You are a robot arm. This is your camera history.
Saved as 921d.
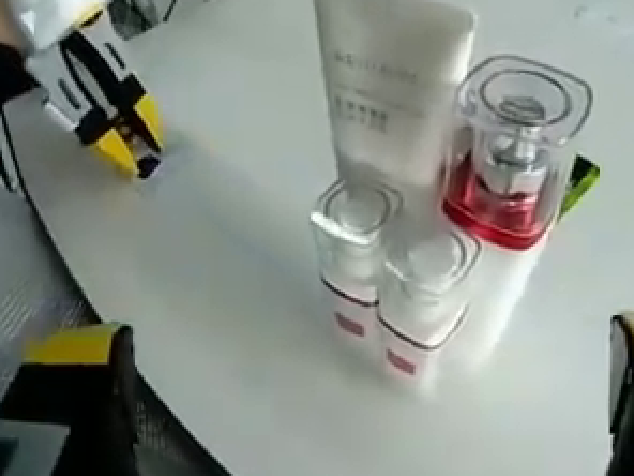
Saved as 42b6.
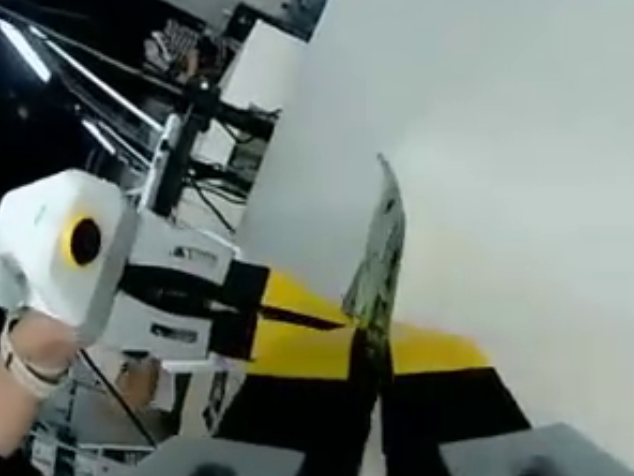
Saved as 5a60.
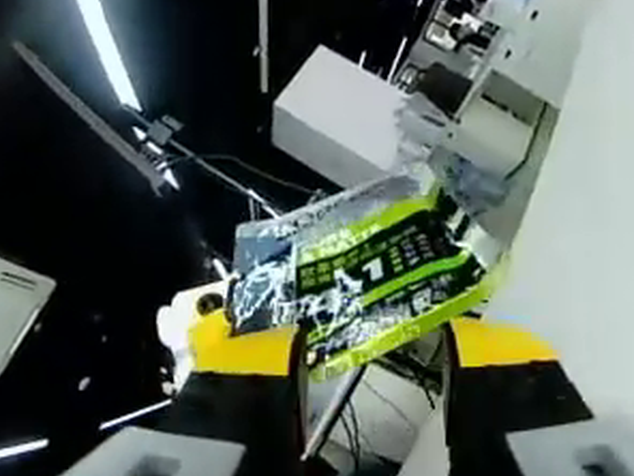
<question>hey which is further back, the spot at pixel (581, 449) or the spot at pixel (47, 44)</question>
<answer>the spot at pixel (47, 44)</answer>
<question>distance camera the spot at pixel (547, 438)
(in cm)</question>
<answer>~6.9 centimetres</answer>
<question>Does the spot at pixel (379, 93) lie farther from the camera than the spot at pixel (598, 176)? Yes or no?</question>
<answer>yes</answer>
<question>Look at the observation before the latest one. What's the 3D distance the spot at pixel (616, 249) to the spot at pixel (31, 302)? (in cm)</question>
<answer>~23.4 centimetres</answer>
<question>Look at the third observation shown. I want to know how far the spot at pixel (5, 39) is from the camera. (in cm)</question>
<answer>~165.0 centimetres</answer>
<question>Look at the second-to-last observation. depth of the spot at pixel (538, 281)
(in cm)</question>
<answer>~13.1 centimetres</answer>
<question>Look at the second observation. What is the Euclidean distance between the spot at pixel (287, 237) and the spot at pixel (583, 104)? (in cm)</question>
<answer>~28.3 centimetres</answer>
